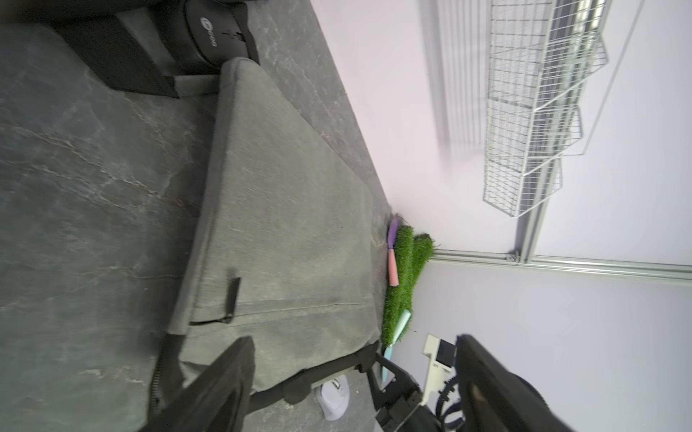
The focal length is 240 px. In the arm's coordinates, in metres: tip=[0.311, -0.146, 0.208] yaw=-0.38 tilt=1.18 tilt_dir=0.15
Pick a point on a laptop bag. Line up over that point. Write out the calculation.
Laptop bag: at (285, 224)
Where the gripper would land: (112, 288)
Gap right in the image ~ 0.108 m
Gap up in the image ~ 0.043 m
Image right, in the arm's axes = (cos(yaw), sin(yaw)) = (cos(-0.38), sin(-0.38)) = (0.929, -0.371)
Image up, in the arm's axes = (-sin(yaw), cos(yaw)) = (0.371, 0.929)
Move = gap right * image right + gap up * image up = 0.108 * (0.929, -0.371) + 0.043 * (0.371, 0.929) = (0.116, 0.000) m
Target = tip + move = (0.311, -0.146) + (0.116, 0.000) = (0.427, -0.146) m
Distance to move = sqrt(0.116**2 + 0.000**2) = 0.116 m
Lined up before moving (within 0.02 m)? 0.116 >= 0.02, so no
